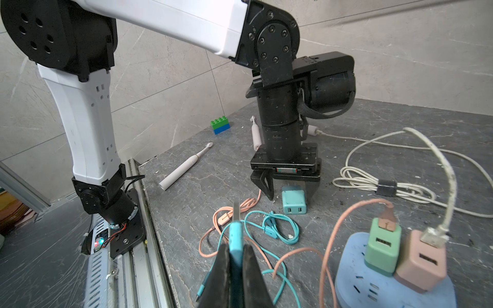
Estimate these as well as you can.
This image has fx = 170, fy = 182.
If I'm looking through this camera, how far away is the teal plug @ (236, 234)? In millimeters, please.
About 87 mm from the camera.
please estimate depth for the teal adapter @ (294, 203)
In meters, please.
That's 0.31 m.
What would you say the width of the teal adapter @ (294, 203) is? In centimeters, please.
roughly 4 cm
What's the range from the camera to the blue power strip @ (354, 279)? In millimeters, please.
Somewhere near 205 mm.
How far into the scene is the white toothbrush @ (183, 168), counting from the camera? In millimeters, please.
Roughly 506 mm.
